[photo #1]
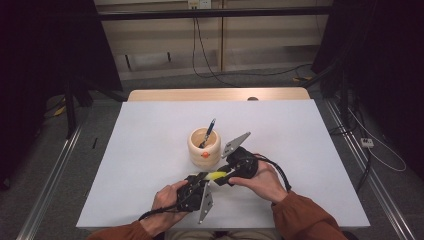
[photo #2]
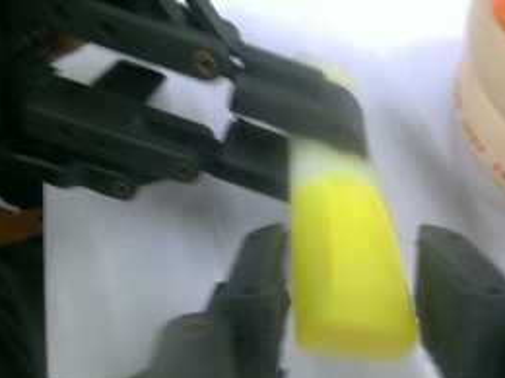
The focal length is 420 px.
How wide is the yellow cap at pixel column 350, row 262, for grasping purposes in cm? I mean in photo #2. About 2.2 cm
